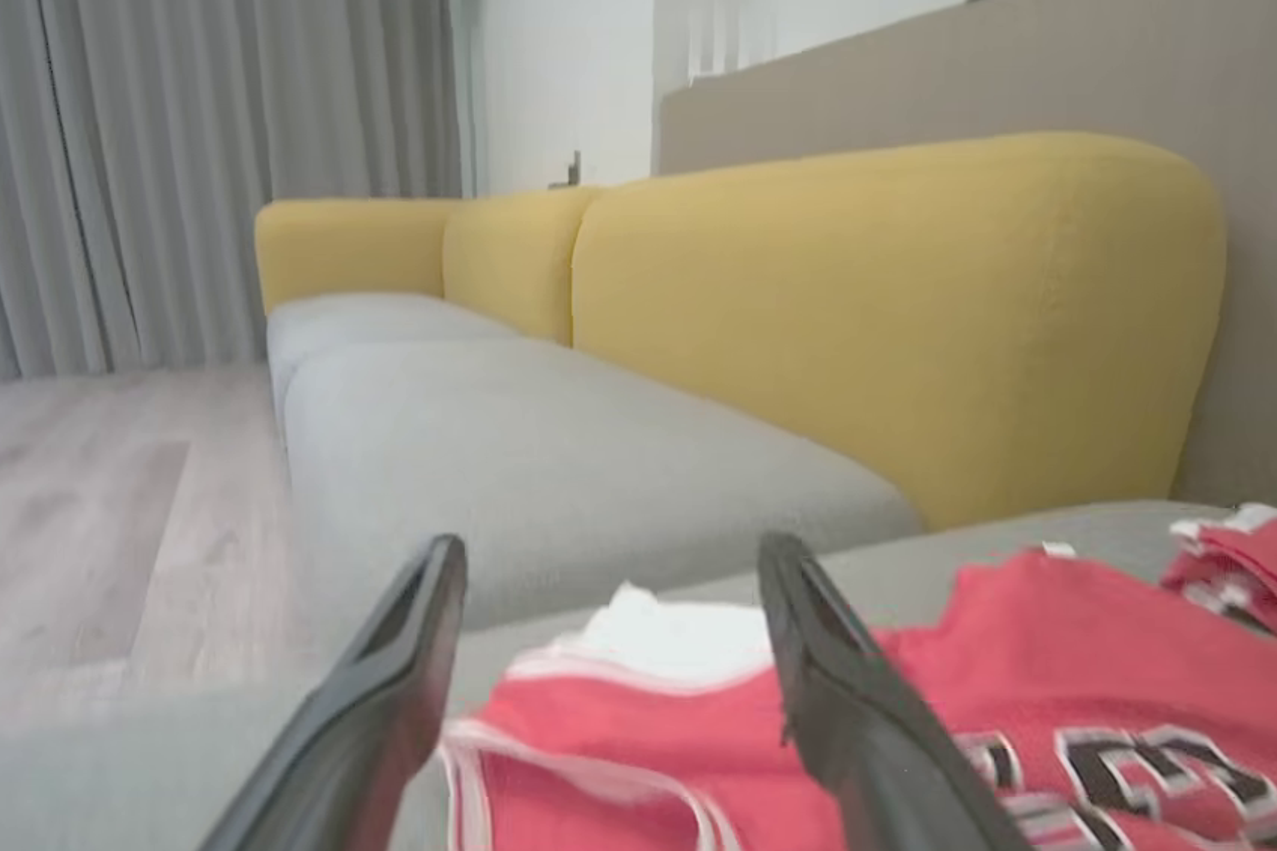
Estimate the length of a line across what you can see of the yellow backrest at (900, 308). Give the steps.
Actual size ≈ 42.0 cm
Opposite edges: (885, 151), (921, 511)
Size in pixels = √((921 - 885)² + (511 - 151)²) = 362 px
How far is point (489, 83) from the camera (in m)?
2.880
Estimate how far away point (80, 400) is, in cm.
258.9
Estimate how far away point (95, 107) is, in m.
2.803
